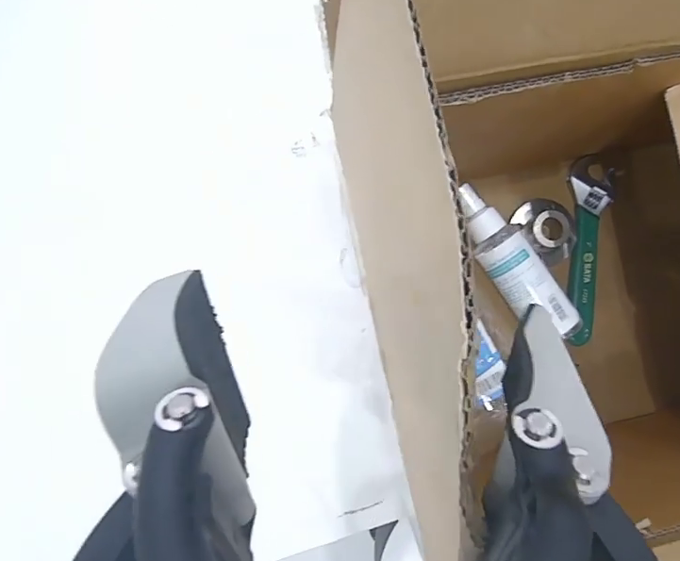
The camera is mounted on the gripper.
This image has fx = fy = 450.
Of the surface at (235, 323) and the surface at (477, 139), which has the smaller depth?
The surface at (477, 139)
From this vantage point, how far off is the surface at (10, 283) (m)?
0.360 m
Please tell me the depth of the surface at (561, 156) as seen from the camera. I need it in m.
0.331 m
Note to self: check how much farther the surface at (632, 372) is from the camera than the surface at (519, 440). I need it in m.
0.243 m
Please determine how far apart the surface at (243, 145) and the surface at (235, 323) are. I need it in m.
0.143 m
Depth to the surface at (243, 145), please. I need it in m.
0.372 m
